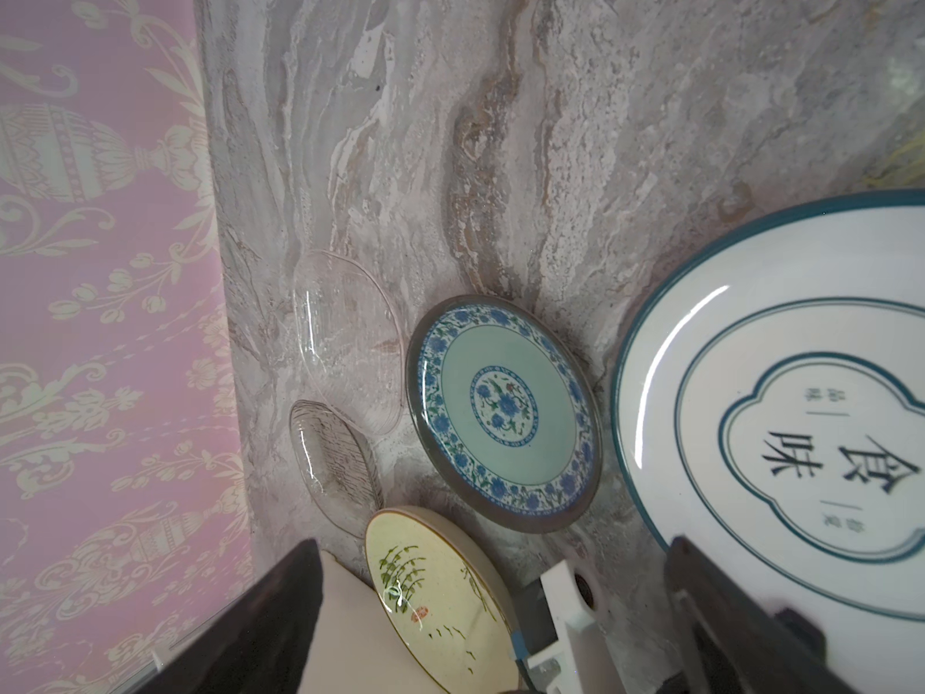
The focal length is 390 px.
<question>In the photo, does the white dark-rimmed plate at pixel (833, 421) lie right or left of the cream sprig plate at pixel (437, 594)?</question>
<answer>Right</answer>
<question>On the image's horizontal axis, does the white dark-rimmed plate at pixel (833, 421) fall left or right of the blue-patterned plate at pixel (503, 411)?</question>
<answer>Right</answer>
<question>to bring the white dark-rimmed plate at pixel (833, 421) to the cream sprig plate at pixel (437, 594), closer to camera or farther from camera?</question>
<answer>Farther</answer>
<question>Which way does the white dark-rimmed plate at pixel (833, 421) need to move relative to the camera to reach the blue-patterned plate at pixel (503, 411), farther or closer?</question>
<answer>Farther</answer>
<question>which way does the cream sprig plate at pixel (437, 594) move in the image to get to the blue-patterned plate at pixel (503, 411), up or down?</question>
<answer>Up</answer>
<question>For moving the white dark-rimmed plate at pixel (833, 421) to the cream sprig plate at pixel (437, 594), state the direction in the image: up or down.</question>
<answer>Down</answer>
